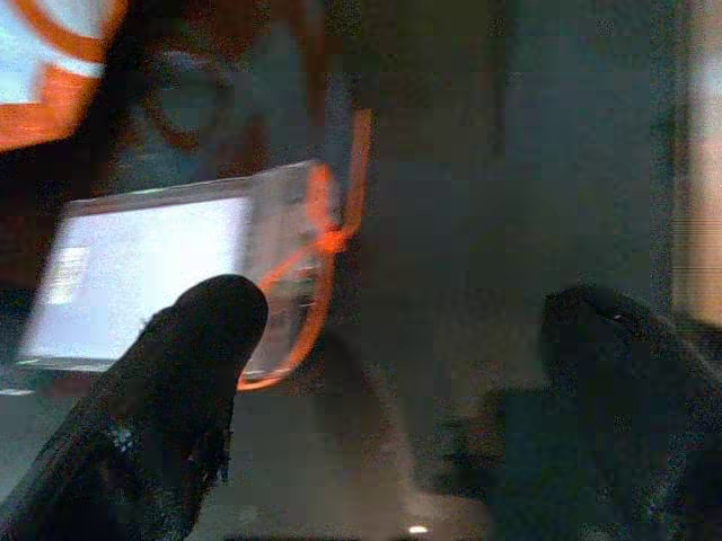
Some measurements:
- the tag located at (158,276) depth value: 14 cm
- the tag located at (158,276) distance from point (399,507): 10 cm
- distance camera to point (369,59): 16 cm
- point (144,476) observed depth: 6 cm
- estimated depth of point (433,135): 14 cm
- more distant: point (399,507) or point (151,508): point (399,507)
